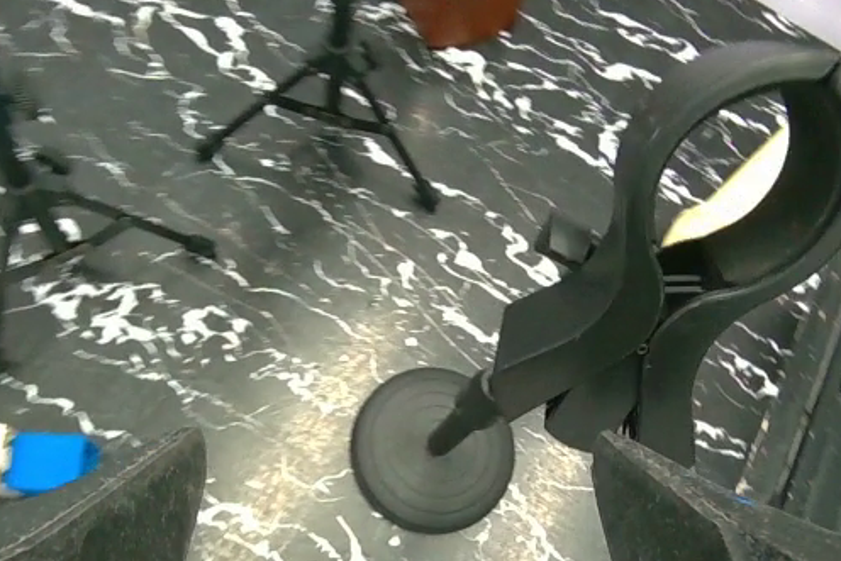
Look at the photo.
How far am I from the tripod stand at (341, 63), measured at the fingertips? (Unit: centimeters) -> Approximately 36 cm.
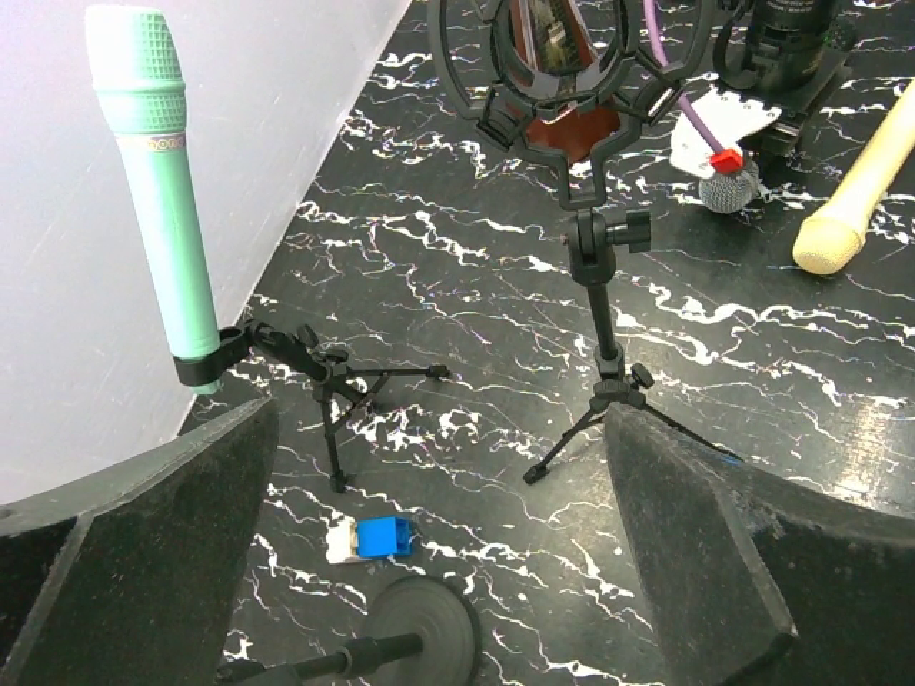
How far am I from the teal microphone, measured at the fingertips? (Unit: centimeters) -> Approximately 27 cm.
